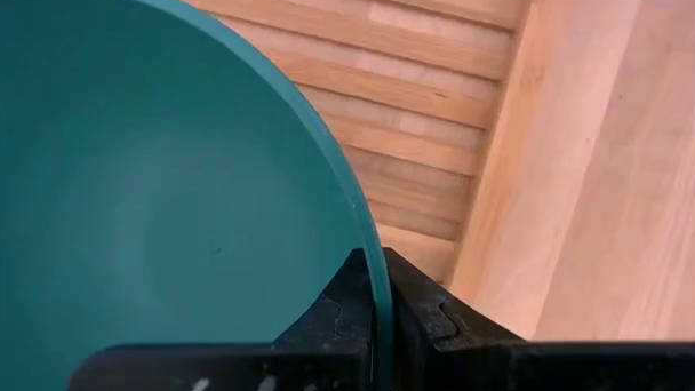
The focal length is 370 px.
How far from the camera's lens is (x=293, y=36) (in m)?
0.20

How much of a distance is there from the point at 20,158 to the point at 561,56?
249mm

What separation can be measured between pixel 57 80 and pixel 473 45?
7.27 inches

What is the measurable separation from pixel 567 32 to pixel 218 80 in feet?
0.63

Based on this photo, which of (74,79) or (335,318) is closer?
(335,318)

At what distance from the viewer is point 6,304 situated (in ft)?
0.42

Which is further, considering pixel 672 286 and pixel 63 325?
pixel 672 286

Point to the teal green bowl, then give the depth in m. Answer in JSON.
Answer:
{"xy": [151, 209], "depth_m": 0.133}

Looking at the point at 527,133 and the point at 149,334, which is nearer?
the point at 149,334

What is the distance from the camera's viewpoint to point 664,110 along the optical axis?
20.4cm

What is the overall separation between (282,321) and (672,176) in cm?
22.8

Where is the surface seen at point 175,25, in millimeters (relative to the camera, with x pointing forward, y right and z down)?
(94, -44, -43)

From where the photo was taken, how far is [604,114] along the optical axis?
20.6 centimetres

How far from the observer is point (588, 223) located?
0.21 metres

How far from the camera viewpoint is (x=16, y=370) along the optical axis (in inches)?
5.01

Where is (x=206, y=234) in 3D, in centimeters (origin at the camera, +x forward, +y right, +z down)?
(13.2, -5.1, 1.4)

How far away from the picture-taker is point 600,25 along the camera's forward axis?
7.91 inches

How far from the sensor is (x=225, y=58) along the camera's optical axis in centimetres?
9.9
